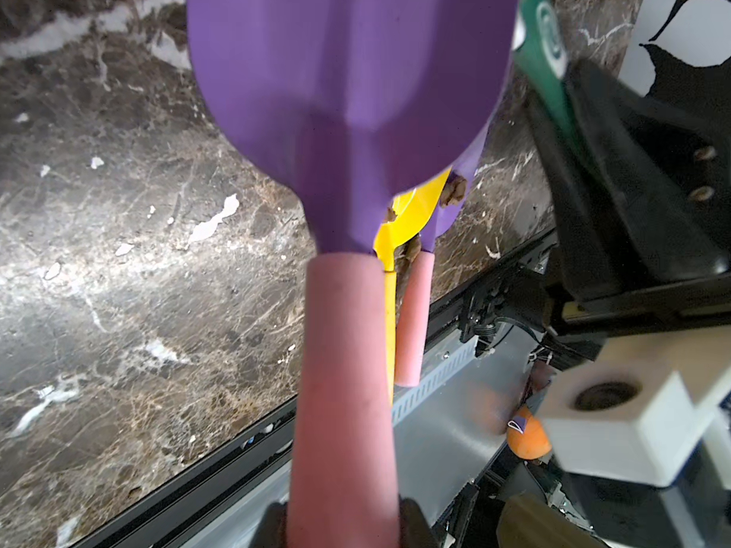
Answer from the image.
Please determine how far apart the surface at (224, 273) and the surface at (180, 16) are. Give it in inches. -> 4 inches.
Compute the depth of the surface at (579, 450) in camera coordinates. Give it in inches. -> 5 inches.
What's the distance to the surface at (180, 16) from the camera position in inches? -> 6 inches.
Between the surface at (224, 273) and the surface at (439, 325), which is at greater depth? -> The surface at (439, 325).
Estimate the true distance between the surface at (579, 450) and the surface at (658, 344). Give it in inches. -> 3 inches.
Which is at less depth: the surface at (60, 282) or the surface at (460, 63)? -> The surface at (460, 63).
